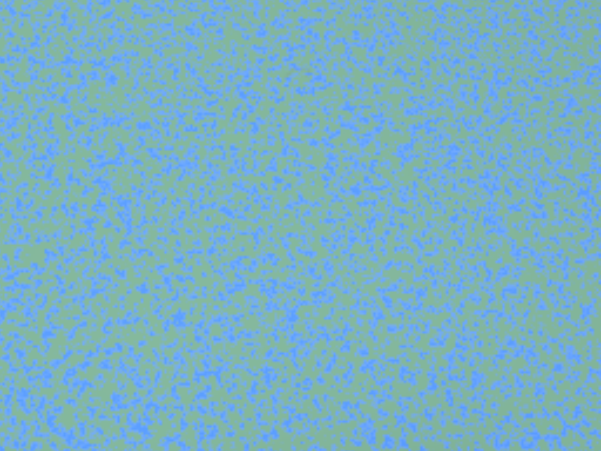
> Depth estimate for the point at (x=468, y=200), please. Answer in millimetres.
143
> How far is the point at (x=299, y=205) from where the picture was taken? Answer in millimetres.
145
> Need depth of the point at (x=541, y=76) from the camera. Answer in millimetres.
153
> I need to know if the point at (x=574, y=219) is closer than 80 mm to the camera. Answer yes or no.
No
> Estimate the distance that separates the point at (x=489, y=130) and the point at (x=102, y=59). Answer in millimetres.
79
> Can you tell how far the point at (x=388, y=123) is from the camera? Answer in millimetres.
150
